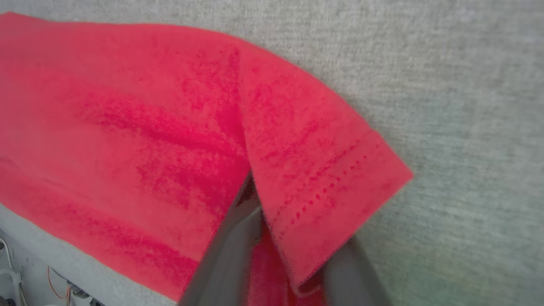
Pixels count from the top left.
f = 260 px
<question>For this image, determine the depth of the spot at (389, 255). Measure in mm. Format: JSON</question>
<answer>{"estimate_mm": 82}</answer>
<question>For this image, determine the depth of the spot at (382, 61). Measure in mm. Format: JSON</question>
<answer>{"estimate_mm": 68}</answer>
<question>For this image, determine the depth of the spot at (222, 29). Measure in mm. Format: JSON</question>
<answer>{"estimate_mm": 88}</answer>
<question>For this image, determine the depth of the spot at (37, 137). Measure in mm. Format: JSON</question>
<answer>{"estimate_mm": 149}</answer>
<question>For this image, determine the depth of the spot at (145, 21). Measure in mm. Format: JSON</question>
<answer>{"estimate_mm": 102}</answer>
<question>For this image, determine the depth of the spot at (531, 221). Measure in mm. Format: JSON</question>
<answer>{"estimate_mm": 63}</answer>
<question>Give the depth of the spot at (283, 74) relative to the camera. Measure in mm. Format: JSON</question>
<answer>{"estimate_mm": 80}</answer>
